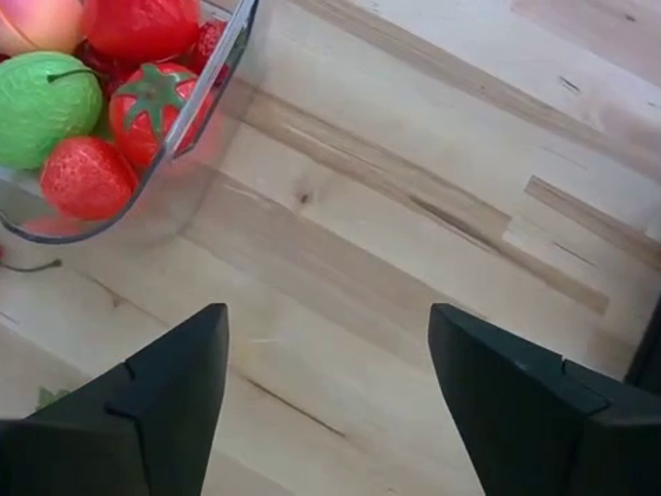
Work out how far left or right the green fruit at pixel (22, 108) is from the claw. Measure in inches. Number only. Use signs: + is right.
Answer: -5.6
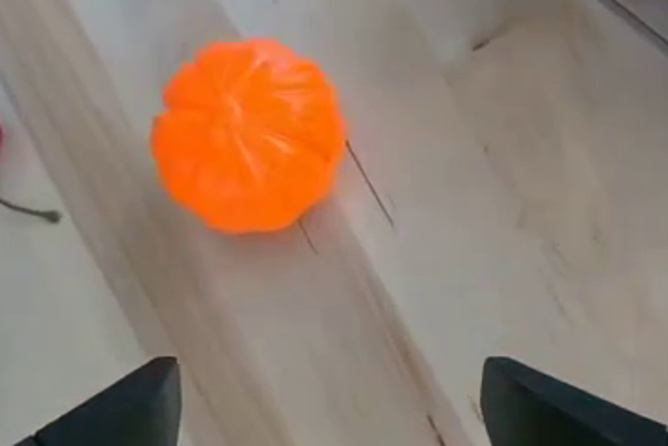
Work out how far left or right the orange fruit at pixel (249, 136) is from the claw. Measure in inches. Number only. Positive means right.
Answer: -0.8
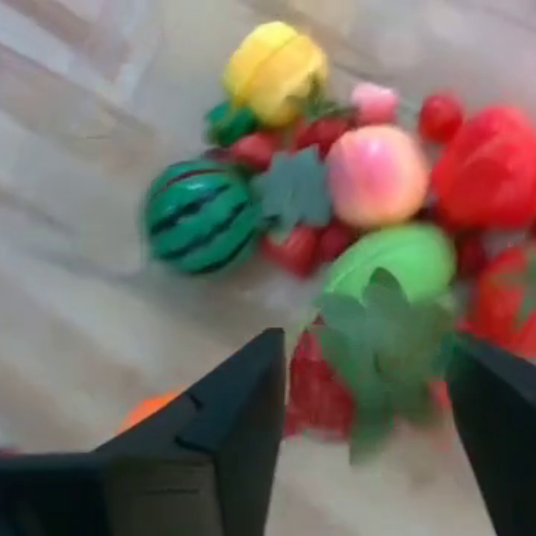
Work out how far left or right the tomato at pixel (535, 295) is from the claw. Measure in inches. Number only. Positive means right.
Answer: 3.0
